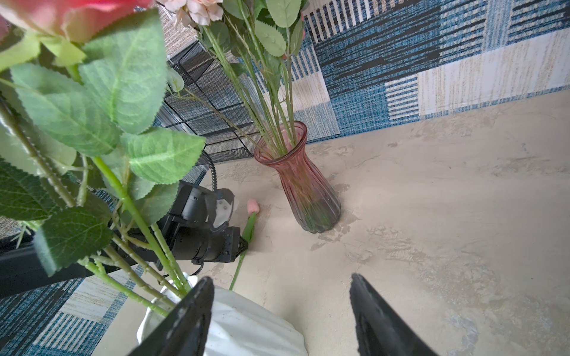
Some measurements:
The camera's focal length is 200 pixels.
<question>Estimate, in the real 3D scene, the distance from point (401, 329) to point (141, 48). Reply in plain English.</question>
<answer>roughly 5.8 in</answer>
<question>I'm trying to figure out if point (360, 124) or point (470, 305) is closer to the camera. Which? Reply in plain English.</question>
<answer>Pretty sure it's point (470, 305).</answer>
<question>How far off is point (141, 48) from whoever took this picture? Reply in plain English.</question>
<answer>Point (141, 48) sits about 3.6 in away.</answer>
